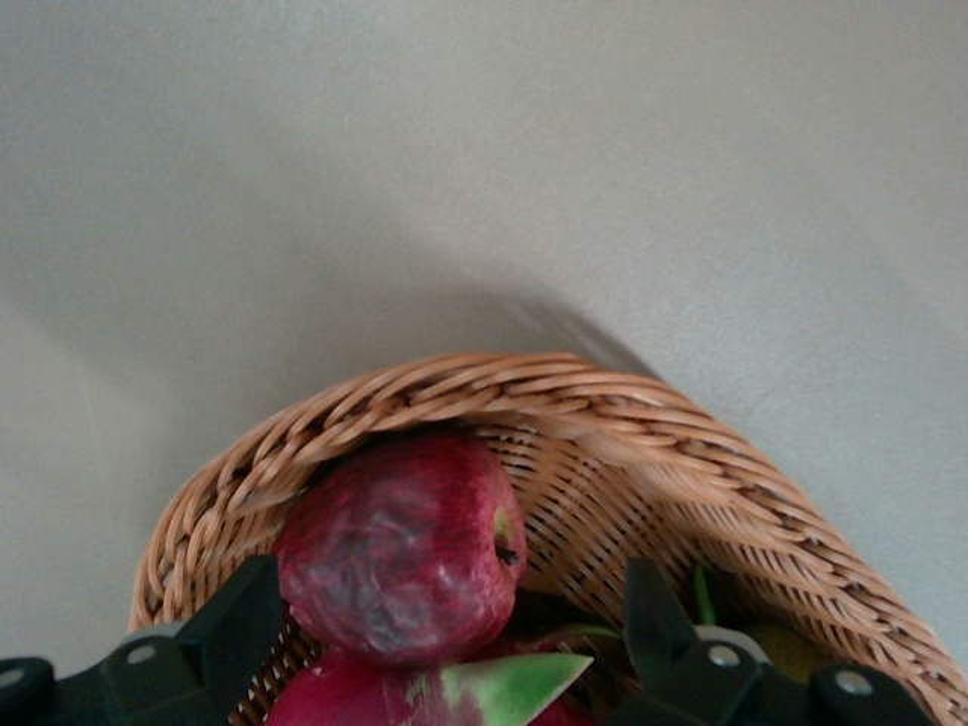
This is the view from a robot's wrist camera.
> State the distance between the gripper fingertips and the dark red apple at pixel (401, 552).
I'd put it at 2 cm.
